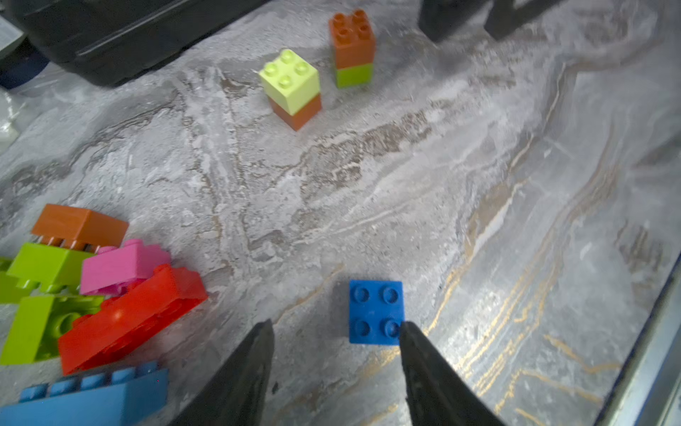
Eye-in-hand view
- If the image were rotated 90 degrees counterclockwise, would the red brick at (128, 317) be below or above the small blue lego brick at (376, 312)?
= below
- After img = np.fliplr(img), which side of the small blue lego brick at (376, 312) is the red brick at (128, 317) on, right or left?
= right
